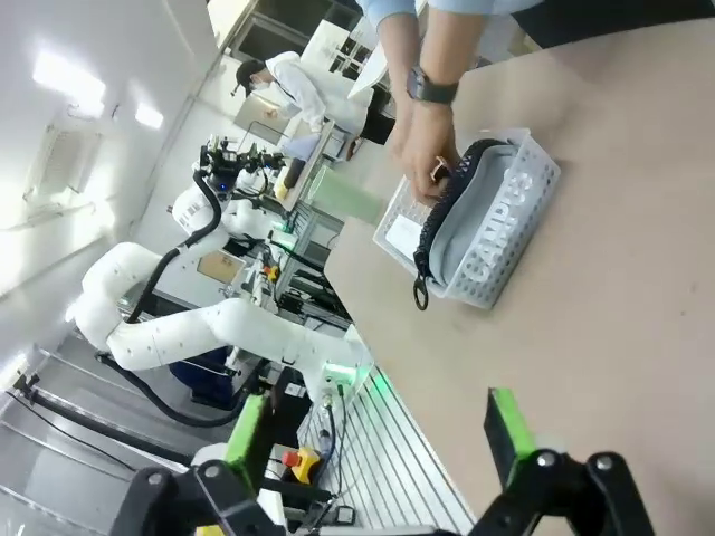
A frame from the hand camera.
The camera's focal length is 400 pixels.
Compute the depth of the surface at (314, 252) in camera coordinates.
2.399m from the camera.
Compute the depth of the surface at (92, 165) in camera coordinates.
2.879m from the camera.
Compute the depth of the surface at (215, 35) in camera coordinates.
4.220m from the camera.
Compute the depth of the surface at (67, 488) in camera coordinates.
2.339m from the camera.
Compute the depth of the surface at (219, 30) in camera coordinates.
4.465m from the camera.
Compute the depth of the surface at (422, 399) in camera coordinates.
0.512m from the camera.
